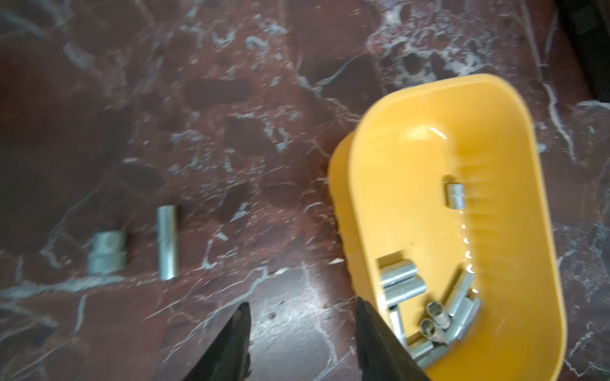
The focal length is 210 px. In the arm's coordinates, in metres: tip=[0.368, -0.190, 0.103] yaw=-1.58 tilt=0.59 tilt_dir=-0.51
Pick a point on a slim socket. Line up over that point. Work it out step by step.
Slim socket: at (458, 294)
Where the gripper would land: (273, 259)
Offset right in the picture ≈ 0.185 m
Offset up in the picture ≈ -0.044 m
Picture right, in the arm's axes = (cos(yaw), sin(yaw)) = (cos(-1.58), sin(-1.58)) = (-0.009, -1.000)
Picture up, in the arm's axes = (-sin(yaw), cos(yaw)) = (1.000, -0.009)
Move = offset right * picture right + offset up * picture up = 0.185 * (-0.009, -1.000) + (-0.044) * (1.000, -0.009) = (-0.046, -0.185) m
Target = tip + move = (0.368, -0.190) + (-0.046, -0.185) = (0.322, -0.375) m
Length of the move = sqrt((-0.046)^2 + (-0.185)^2) = 0.191 m
Lined up before the move (within 0.02 m)? 0.191 >= 0.02, so no
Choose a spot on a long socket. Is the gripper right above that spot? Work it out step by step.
Long socket: at (166, 212)
Where the gripper would land: (273, 259)
Offset right in the picture ≈ -0.074 m
Offset up in the picture ≈ 0.038 m
Picture right, in the arm's axes = (cos(yaw), sin(yaw)) = (cos(-1.58), sin(-1.58)) = (-0.009, -1.000)
Picture up, in the arm's axes = (-sin(yaw), cos(yaw)) = (1.000, -0.009)
Move = offset right * picture right + offset up * picture up = -0.074 * (-0.009, -1.000) + 0.038 * (1.000, -0.009) = (0.039, 0.074) m
Target = tip + move = (0.368, -0.190) + (0.039, 0.074) = (0.407, -0.116) m
Length of the move = sqrt(0.039^2 + 0.074^2) = 0.084 m
Lined up (within 0.02 m)? 0.084 >= 0.02, so no
